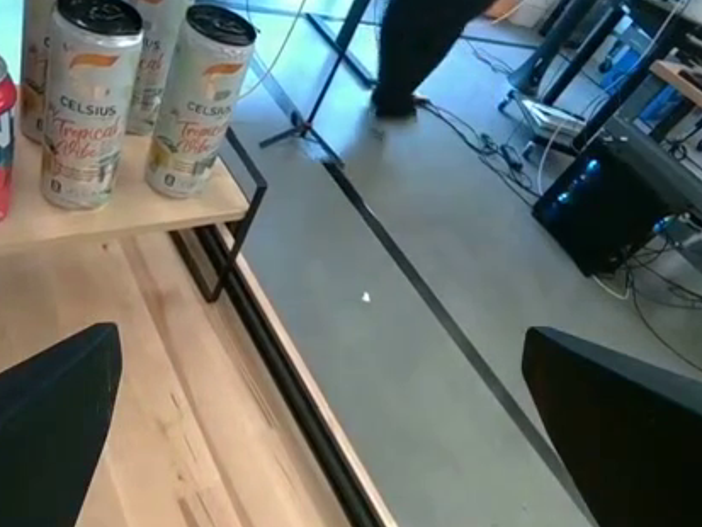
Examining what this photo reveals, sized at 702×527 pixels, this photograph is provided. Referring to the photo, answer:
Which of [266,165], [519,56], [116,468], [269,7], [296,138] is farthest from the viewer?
[519,56]

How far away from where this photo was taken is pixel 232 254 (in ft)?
1.887

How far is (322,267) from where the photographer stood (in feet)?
6.660

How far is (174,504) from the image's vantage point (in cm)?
44.9

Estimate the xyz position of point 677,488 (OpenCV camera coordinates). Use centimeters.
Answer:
(4.3, 3.0, 7.9)

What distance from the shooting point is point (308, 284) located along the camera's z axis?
1.938 meters

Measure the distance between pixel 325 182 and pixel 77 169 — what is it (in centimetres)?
203.8

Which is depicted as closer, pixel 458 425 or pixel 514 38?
pixel 458 425

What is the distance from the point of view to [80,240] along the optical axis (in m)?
0.407

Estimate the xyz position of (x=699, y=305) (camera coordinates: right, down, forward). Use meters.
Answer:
(1.813, 0.216, 3.127)

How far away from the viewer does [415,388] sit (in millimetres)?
1846

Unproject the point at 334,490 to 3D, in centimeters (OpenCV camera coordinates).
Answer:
(-1.8, 21.4, 52.6)

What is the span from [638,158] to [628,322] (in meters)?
0.744

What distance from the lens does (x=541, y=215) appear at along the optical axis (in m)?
3.003

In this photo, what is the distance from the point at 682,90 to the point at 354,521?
2615 mm

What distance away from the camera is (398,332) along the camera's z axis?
1985 mm

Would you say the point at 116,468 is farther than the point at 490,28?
No

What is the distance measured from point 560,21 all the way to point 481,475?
3266mm

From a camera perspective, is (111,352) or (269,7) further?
(269,7)

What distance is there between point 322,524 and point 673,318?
9.494 feet

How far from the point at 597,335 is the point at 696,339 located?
68.7 centimetres

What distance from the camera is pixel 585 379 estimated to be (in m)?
0.096

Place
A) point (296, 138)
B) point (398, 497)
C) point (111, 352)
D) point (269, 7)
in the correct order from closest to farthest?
point (111, 352)
point (398, 497)
point (296, 138)
point (269, 7)
